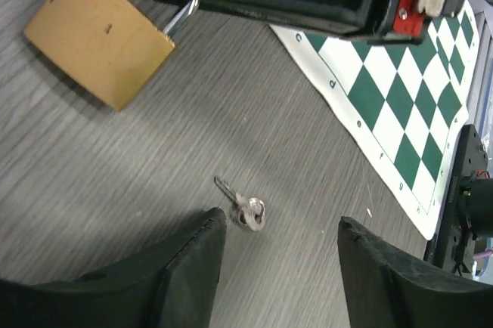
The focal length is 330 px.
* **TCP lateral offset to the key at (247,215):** Left: 1.5 centimeters
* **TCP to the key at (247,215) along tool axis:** 1.0 centimeters
